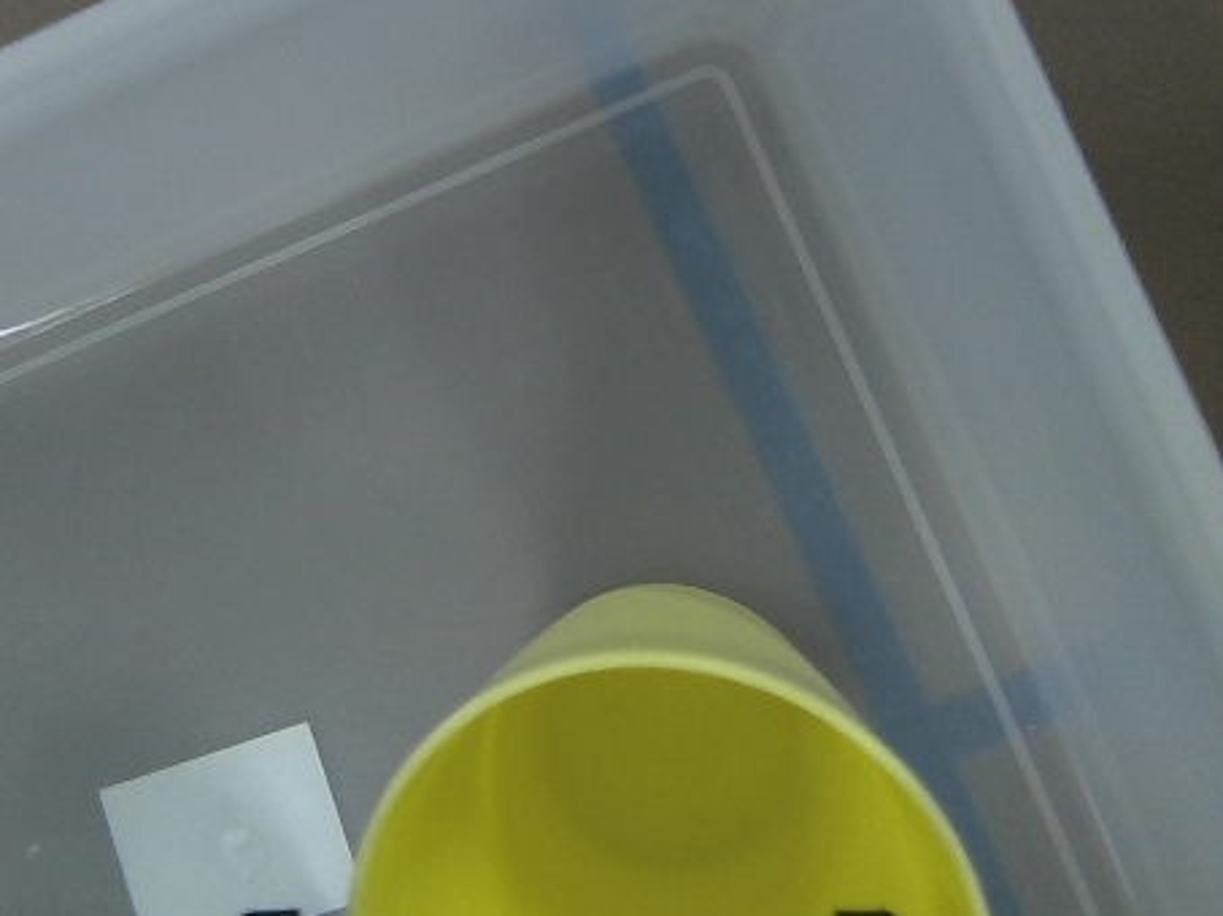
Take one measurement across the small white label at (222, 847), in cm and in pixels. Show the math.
Physical size ~ 4.4 cm
Edge pixels: (125, 879), (336, 811)
Size in the image = sqrt((336 - 125)**2 + (879 - 811)**2) = 222 px
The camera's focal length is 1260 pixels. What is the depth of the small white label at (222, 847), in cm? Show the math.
Depth = focal length * physical size / size in the image = 1260 * 4.4 / 222 = 25.0 cm
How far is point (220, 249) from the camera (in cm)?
24.4
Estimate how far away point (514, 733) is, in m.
0.223
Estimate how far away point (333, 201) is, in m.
0.241
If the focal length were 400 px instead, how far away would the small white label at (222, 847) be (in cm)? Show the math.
Depth = focal length * physical size / size in the image = 400 * 4.4 / 222 = 7.9 cm
